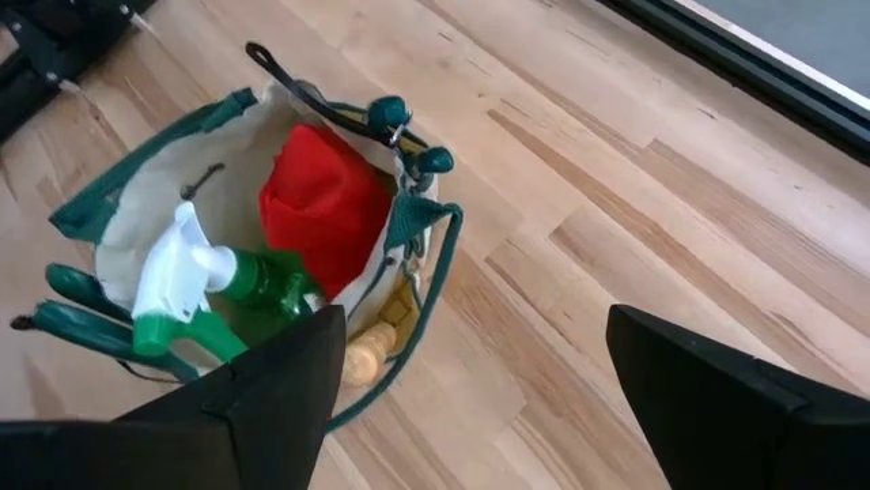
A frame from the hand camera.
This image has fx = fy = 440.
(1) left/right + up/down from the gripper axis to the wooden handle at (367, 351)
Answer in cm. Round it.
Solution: left: 4 cm, then down: 4 cm
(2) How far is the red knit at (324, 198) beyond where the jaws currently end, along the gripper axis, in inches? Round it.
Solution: 4 in
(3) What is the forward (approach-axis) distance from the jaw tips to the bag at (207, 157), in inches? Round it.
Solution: 7 in
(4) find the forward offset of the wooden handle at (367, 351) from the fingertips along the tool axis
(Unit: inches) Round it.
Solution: 2 in
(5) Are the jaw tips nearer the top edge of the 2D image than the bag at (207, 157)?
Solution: no
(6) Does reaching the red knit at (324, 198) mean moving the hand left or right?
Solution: left
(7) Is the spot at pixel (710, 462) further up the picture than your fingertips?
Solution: no
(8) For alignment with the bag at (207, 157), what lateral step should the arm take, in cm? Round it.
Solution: left: 16 cm
